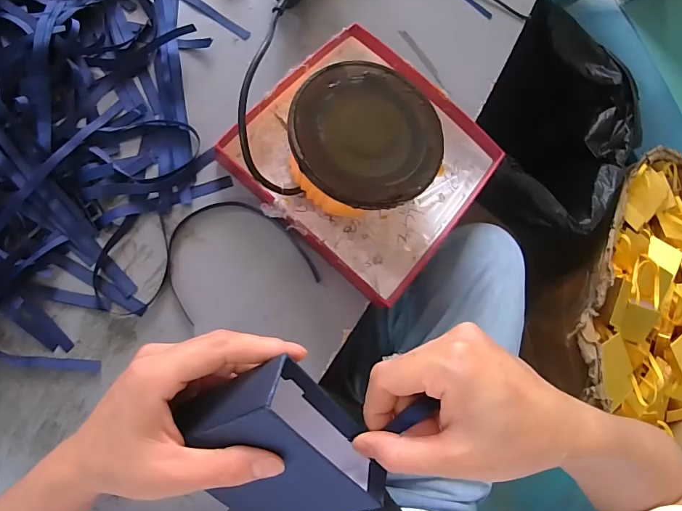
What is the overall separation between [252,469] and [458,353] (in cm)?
10.7

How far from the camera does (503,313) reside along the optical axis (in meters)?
0.476

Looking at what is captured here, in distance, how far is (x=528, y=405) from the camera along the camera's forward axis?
0.186m

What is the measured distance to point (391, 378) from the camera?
0.686 ft

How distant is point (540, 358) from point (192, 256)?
0.763 m

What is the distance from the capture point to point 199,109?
0.366 meters

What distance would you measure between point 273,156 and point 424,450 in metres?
0.267

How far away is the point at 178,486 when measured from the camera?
17.8 centimetres

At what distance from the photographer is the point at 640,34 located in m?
1.438

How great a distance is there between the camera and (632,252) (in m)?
0.782

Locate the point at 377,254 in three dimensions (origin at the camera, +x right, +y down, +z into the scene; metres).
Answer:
(0.031, -0.001, 0.382)

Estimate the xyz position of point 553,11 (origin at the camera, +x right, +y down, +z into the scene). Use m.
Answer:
(0.479, -0.530, 0.802)

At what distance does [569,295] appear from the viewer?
2.593ft

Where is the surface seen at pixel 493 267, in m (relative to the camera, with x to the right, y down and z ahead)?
(0.170, 0.012, 0.483)

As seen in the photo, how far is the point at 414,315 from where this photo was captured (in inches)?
20.94
